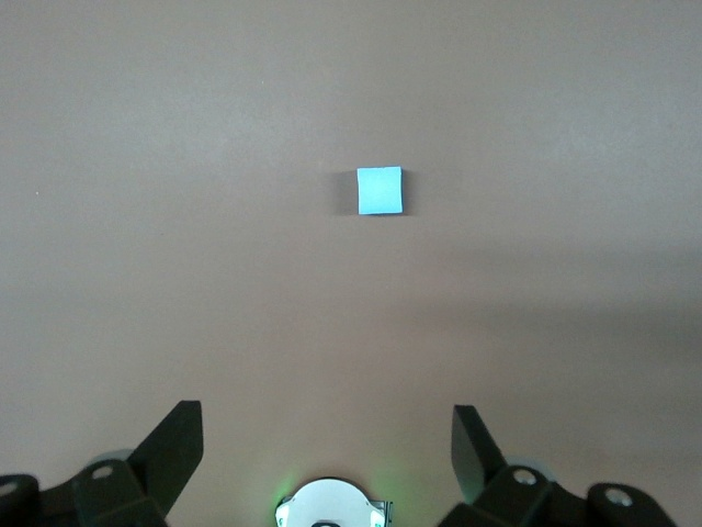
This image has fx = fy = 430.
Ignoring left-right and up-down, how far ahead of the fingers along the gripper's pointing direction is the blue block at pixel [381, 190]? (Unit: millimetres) approx. 416 millimetres
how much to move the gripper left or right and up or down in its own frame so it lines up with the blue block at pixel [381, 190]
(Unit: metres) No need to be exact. 0.05 metres right, 0.13 metres up
